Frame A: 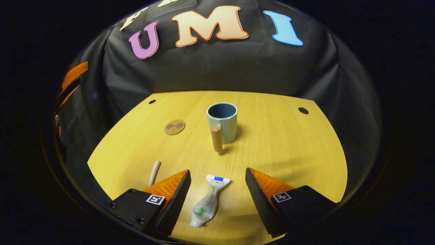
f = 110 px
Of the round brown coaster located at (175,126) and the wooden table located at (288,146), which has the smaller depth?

the wooden table

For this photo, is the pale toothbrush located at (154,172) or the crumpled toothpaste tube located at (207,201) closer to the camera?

the crumpled toothpaste tube

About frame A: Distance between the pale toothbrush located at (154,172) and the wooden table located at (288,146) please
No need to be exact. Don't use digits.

thirty-nine centimetres

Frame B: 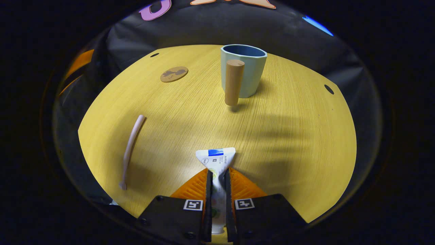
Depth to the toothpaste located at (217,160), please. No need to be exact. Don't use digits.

thirteen centimetres

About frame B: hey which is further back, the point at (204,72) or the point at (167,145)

the point at (204,72)

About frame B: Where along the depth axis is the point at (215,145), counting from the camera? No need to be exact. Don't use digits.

sixteen centimetres

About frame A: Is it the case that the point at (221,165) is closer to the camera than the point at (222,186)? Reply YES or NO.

NO

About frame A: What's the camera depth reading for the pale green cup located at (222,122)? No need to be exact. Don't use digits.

twenty-five centimetres

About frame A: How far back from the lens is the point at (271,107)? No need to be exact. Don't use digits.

forty-three centimetres

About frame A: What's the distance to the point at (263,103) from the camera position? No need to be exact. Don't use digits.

forty-six centimetres

